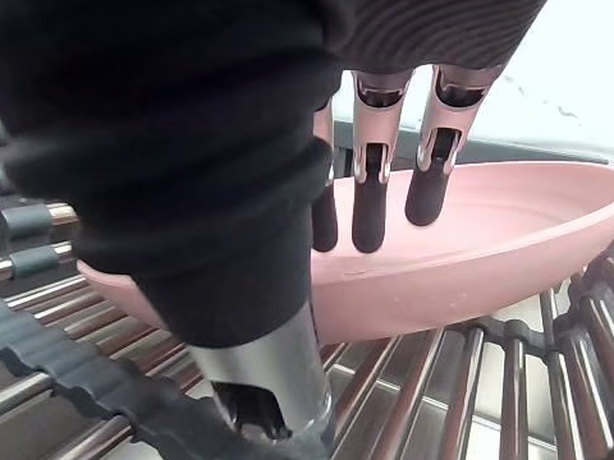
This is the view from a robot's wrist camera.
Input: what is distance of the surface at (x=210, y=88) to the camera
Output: 0.045 m
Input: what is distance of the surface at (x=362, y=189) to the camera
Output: 0.152 m
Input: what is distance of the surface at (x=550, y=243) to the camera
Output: 0.088 m
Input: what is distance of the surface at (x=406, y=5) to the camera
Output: 0.063 m
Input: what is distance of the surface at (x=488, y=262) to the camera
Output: 0.086 m
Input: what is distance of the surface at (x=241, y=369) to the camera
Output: 0.069 m
